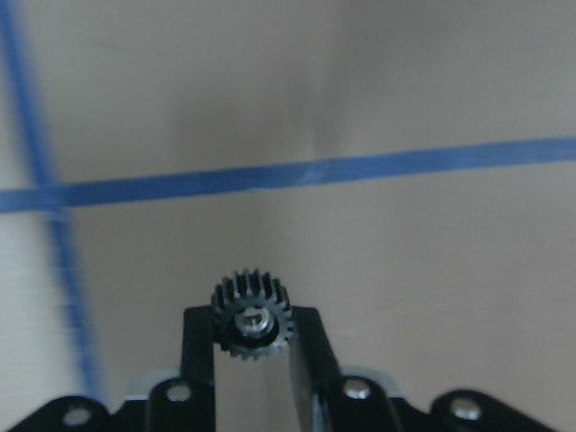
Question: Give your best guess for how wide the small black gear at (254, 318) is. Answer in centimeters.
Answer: 2.1 centimeters

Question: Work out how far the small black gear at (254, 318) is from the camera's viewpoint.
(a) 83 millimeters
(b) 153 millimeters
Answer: (b)

